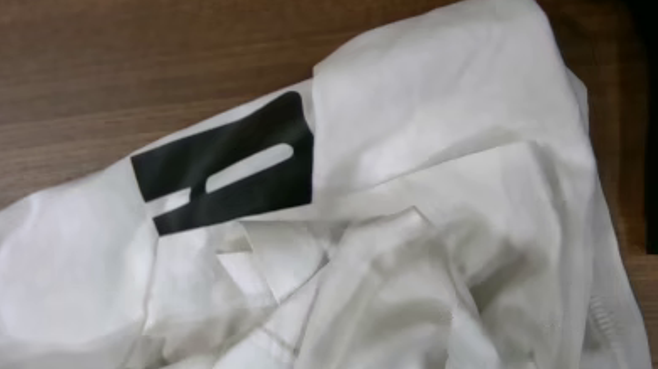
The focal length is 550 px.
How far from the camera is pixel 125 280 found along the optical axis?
25.1cm

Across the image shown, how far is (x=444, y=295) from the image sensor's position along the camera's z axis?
16.9 cm

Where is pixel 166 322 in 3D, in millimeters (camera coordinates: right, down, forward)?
(-72, 62, 247)

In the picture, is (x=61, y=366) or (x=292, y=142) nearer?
(x=292, y=142)

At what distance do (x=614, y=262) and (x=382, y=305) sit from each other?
99 millimetres

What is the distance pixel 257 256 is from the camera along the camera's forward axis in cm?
20.8

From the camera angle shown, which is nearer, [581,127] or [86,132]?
[581,127]

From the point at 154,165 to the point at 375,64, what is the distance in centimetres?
10.6

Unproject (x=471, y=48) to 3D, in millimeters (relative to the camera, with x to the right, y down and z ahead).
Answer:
(53, -51, 203)

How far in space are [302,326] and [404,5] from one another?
150mm

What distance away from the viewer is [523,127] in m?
0.201

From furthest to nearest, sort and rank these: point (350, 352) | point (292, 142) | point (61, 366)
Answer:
1. point (61, 366)
2. point (292, 142)
3. point (350, 352)

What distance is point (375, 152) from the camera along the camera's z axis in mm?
212

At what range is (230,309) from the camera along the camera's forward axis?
0.760 ft

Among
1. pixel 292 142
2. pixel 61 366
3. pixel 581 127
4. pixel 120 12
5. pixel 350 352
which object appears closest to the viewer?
pixel 350 352

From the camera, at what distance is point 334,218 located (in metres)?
0.214

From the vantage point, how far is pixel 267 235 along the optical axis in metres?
0.210

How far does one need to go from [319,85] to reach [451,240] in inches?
3.03

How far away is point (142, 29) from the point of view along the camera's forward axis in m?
0.273

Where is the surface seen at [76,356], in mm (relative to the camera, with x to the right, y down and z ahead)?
(-115, 79, 255)

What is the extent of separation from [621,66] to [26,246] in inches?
10.99

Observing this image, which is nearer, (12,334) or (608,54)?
(608,54)

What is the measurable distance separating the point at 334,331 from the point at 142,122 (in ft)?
0.489
